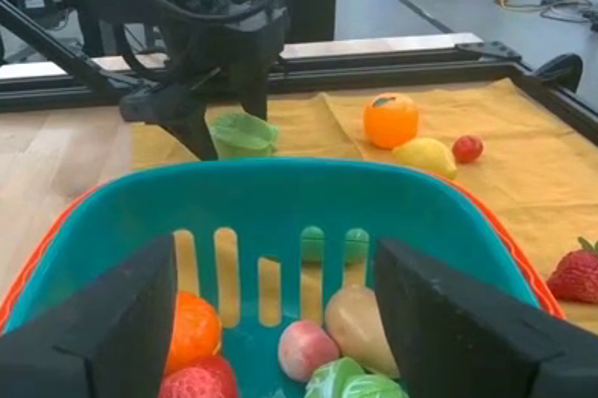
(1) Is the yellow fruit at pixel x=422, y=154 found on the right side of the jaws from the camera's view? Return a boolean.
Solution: true
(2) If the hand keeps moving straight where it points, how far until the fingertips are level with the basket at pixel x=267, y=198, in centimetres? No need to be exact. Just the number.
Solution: 17
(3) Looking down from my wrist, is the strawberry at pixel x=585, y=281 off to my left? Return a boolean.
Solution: false
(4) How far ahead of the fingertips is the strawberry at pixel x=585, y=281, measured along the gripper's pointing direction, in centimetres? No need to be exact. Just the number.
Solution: 17
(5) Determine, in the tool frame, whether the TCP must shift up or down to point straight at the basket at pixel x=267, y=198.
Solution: down
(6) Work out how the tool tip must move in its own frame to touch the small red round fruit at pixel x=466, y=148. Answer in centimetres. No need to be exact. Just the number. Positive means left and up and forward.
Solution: [-21, -7, 34]
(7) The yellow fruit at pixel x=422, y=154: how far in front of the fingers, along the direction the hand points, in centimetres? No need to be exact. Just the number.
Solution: 31
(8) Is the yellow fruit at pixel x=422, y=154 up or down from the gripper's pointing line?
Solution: down
